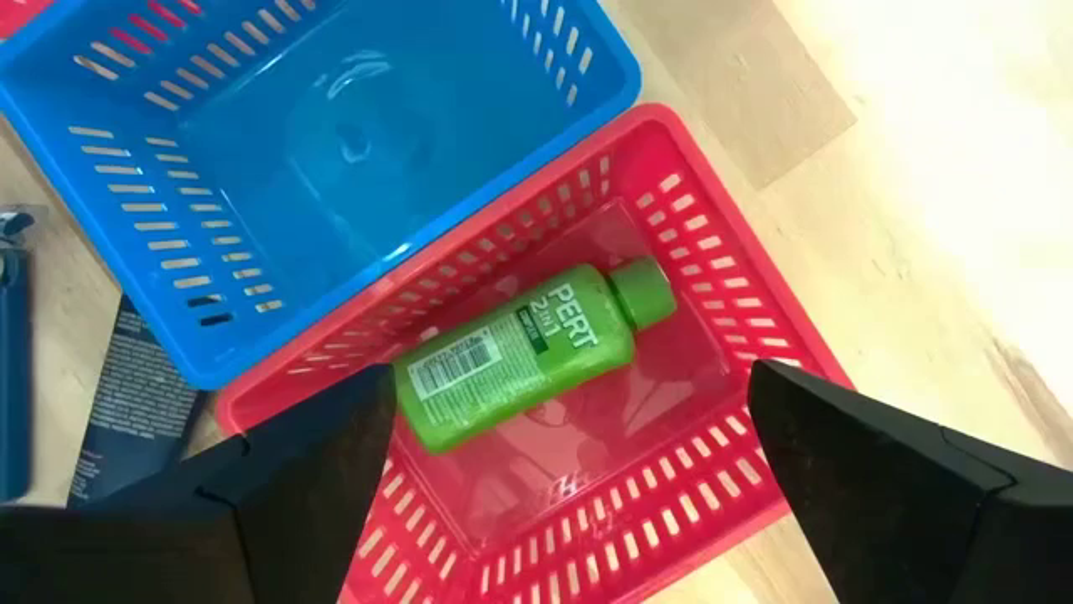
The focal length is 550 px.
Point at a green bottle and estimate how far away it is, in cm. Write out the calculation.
Position in the image: (528, 353)
Edges: (497, 309), (541, 401)
Size in the image = sqrt((541 - 497)**2 + (401 - 309)**2) = 102 px
True size ~ 3.4 cm
Depth = focal length * true size / size in the image = 550 * 3.4 / 102 = 18.3 cm
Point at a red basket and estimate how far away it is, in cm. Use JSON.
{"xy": [738, 328], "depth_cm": 17.9}
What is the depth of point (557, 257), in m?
0.201
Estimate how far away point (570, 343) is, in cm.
17.6
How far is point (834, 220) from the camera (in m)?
0.196
